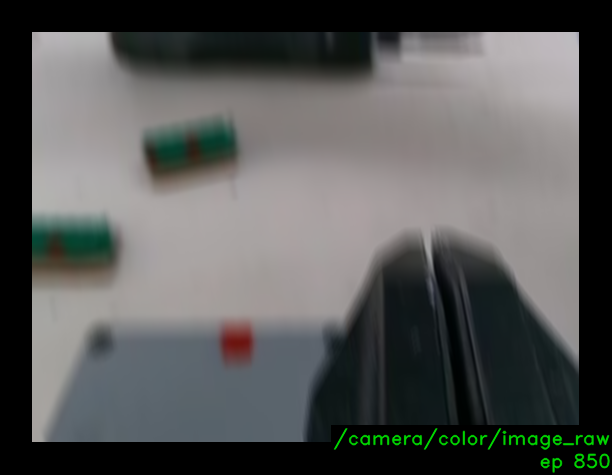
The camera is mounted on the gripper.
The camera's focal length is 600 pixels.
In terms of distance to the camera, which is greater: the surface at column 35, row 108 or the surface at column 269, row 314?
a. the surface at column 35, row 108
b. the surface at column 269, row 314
a.
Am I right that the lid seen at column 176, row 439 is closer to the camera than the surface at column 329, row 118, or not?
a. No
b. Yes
b.
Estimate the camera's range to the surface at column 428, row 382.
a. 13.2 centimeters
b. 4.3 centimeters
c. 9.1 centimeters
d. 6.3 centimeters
d.
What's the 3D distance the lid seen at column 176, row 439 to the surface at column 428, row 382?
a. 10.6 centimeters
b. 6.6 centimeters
a.
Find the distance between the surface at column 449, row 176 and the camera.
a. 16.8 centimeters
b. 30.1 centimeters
b.
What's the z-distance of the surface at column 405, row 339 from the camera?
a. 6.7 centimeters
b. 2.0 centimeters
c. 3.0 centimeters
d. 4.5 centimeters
a.
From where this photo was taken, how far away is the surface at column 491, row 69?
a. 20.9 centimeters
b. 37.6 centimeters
b.
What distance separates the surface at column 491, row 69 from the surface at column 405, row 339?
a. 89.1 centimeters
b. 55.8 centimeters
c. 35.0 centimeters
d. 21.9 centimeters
c.
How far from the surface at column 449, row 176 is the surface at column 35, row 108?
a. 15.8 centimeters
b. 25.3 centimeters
b.
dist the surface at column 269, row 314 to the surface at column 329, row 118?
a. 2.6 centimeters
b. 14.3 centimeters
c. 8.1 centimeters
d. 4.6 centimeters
b.
